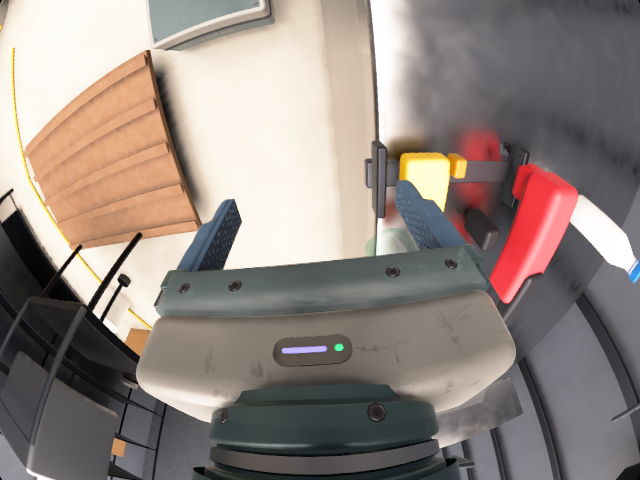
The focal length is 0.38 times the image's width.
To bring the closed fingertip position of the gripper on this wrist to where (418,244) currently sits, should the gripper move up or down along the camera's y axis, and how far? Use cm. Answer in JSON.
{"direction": "down", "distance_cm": 2.9}

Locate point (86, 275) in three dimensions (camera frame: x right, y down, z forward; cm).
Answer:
(-227.8, 34.6, 153.3)

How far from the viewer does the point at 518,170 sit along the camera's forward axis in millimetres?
202

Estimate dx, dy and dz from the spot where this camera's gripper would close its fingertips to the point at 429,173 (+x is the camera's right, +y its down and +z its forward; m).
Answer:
(0.097, -0.030, 0.025)

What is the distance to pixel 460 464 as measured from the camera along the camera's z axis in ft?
1.67

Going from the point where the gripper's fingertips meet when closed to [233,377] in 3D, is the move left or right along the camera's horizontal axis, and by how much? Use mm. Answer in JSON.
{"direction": "left", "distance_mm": 18}

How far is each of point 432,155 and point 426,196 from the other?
1.49 inches

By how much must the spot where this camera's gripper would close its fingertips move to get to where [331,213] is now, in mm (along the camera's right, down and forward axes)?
(63, -112, 1091)

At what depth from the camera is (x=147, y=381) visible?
0.153ft

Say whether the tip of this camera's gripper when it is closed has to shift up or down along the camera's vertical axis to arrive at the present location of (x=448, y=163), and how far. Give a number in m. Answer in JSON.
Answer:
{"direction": "up", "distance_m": 0.040}

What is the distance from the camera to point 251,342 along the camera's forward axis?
2.21 inches

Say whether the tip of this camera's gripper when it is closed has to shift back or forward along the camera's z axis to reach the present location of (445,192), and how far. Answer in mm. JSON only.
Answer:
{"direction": "forward", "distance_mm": 37}

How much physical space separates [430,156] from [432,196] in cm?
3.7

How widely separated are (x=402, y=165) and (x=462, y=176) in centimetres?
5.5

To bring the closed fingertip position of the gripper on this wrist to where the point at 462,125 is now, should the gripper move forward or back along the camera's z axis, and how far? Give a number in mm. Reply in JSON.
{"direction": "forward", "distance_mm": 35}

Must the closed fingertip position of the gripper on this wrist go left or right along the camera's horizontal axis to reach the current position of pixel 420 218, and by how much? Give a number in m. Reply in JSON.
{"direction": "right", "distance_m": 0.056}

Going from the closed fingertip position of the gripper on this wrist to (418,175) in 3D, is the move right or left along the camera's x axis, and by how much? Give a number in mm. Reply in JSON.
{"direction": "right", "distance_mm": 87}

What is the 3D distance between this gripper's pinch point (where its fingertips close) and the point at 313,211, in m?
1.09

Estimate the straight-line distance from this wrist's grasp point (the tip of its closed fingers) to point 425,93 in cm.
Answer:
15.0

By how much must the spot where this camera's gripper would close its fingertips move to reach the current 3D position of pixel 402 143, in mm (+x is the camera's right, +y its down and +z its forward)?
(83, -67, 50)
